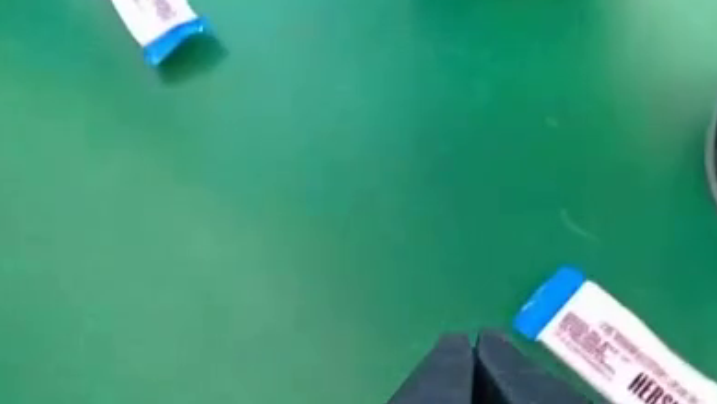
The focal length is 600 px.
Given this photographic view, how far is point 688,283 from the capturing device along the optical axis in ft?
0.721

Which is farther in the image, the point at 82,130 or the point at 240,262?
the point at 82,130

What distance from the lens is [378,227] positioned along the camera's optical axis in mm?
249

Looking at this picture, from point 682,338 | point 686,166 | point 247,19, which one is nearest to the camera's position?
point 682,338

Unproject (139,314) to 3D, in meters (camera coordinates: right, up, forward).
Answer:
(-0.088, -0.046, 0.251)

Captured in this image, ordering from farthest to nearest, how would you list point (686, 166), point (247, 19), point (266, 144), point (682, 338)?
point (247, 19)
point (266, 144)
point (686, 166)
point (682, 338)

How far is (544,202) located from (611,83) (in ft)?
0.210

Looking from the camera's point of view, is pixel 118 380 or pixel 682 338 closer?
pixel 682 338

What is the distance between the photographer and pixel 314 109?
0.276 m

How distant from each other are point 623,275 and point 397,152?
0.107 m

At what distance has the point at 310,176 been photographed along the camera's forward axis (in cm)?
26.3

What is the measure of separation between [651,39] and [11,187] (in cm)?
29.3

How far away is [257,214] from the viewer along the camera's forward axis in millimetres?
260

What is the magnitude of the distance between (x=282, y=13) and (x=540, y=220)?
0.517ft

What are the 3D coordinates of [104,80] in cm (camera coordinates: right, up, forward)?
(-11.8, 5.6, 29.9)

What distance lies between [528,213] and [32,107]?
0.763ft

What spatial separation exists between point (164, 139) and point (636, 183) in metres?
0.206

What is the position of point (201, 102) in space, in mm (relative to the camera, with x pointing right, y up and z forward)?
(-70, 45, 286)

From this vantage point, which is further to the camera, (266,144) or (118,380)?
(266,144)

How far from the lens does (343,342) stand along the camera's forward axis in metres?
0.233

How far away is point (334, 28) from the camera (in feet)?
0.955

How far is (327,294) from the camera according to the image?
0.241m

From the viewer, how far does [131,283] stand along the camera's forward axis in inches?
10.11
